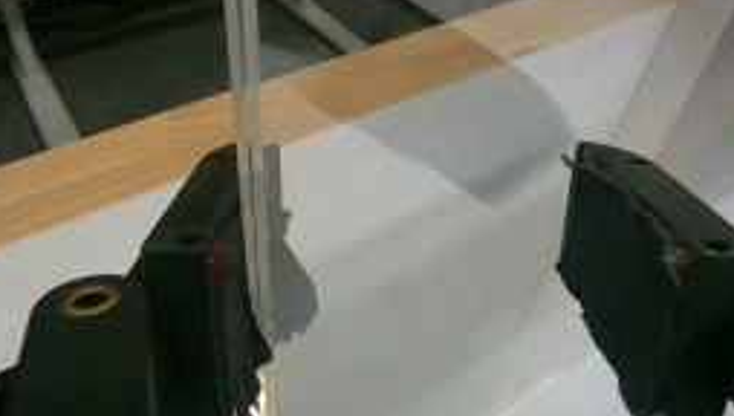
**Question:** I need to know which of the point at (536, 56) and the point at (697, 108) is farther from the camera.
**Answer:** point at (697, 108)

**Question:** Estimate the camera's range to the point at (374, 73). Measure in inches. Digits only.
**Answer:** 3.2

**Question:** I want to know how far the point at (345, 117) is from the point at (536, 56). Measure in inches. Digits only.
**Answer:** 1.3

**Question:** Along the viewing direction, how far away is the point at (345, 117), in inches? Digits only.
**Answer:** 3.2

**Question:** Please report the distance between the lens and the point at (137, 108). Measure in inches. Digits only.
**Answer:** 59.4

